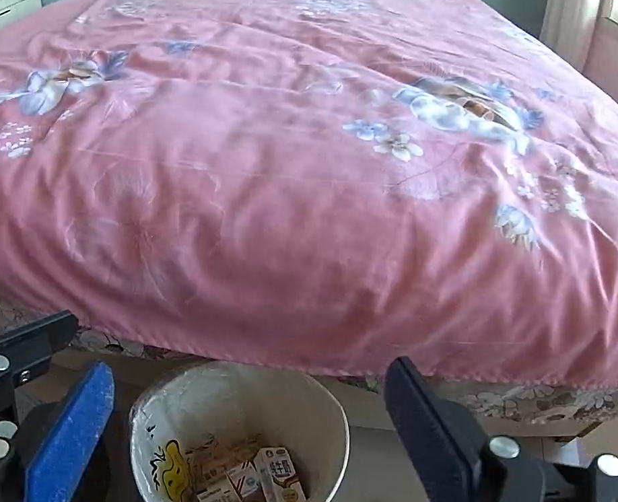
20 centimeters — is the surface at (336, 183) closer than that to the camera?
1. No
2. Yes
1.
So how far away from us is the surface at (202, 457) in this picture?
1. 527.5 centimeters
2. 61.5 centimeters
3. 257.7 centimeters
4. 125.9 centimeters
2.
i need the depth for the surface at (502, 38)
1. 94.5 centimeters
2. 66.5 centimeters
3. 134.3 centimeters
1.
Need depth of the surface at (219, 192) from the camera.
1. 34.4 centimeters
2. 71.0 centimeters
1.
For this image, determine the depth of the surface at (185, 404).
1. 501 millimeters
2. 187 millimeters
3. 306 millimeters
1.
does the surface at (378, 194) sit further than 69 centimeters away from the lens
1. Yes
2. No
2.
